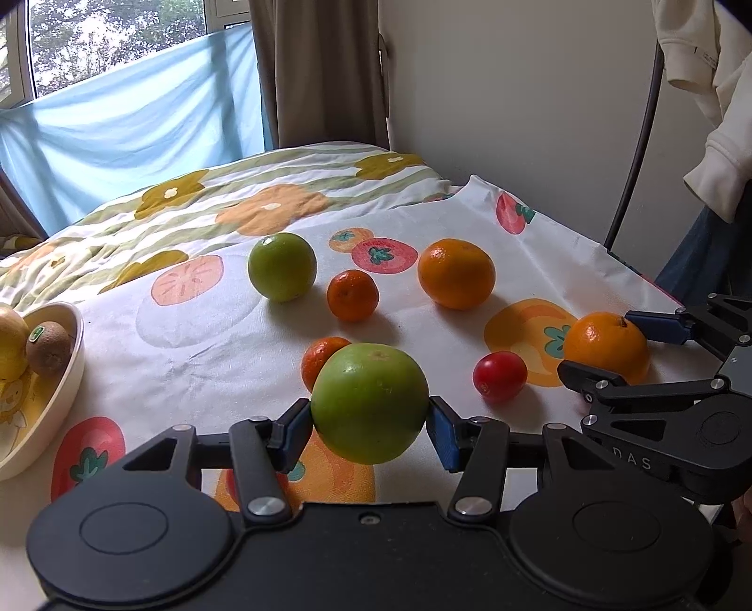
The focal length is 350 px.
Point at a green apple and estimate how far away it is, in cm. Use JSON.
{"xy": [370, 402], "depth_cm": 12.4}
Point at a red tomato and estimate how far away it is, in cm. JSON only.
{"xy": [499, 376], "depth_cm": 18.9}
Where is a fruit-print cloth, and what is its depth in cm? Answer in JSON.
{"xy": [188, 367], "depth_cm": 22.8}
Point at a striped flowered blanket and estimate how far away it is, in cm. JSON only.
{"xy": [235, 188], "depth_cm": 93.0}
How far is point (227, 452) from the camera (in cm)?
9.5
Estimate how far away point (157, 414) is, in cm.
19.8
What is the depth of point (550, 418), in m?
0.187
